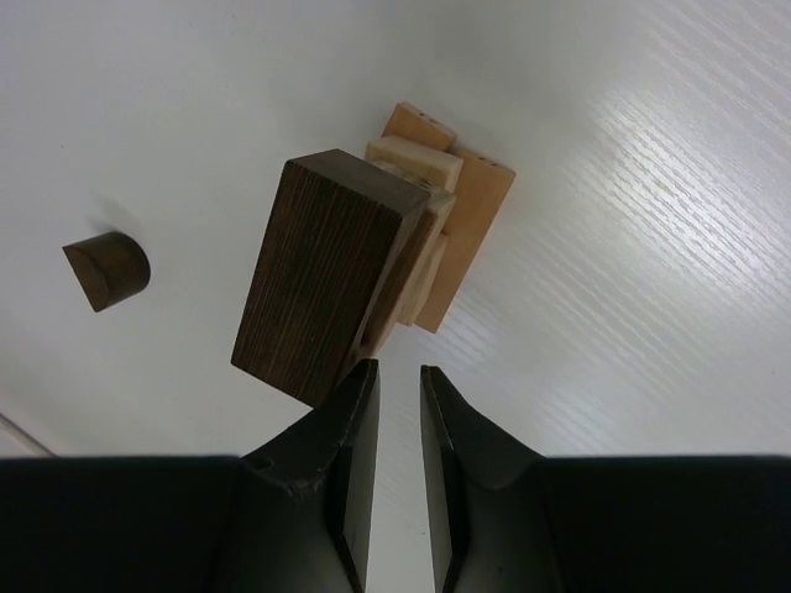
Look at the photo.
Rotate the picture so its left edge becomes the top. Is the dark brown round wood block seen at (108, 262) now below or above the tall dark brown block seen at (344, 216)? Above.
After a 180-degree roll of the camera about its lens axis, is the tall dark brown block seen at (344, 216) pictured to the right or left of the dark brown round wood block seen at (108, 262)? Left.
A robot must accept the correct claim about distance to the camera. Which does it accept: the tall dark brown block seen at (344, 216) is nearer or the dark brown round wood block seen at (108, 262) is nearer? The tall dark brown block is nearer.
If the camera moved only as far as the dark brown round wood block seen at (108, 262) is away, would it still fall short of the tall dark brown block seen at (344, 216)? No.
